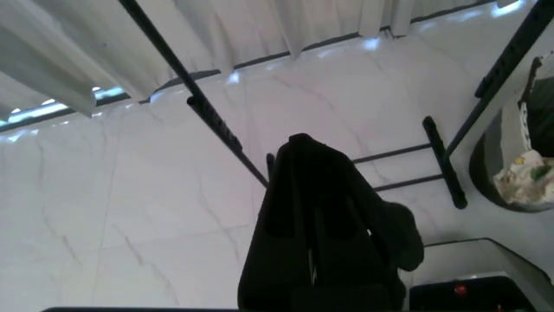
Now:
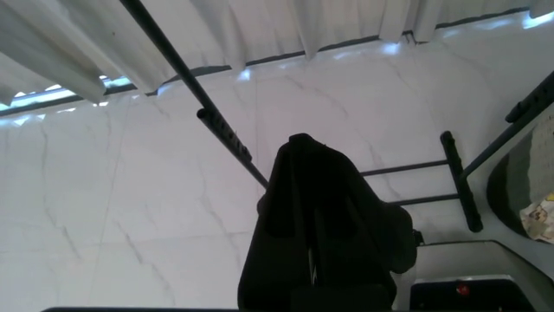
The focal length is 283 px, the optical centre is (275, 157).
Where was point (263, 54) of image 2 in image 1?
[250, 56]
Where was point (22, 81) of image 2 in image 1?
[19, 98]
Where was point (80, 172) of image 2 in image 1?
[77, 181]
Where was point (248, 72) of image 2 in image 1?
[236, 75]
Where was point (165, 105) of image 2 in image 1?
[159, 111]
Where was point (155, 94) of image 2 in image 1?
[148, 101]
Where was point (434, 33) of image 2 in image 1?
[410, 27]
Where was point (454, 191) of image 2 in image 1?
[439, 172]
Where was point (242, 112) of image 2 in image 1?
[233, 113]
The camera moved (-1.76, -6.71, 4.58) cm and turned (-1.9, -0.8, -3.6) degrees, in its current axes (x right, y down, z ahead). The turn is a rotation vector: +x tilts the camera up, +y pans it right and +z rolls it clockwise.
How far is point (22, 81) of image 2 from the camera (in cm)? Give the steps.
In image 1: (19, 98)
Lens distortion: small
With the camera's turn undone = (19, 98) rotated by (1.9, 0.8, 3.6) degrees = (28, 73)
Shift in y = 73 − 81 = -8 px, too small to triangulate
Depth by eye ≈ 160.4 cm
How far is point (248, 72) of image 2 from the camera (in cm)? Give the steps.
In image 1: (236, 75)
Lens distortion: small
With the camera's turn undone = (236, 75) rotated by (1.9, 0.8, 3.6) degrees = (245, 63)
Shift in y = 63 − 72 = -9 px, too small to triangulate
Depth by eye ≈ 154.2 cm
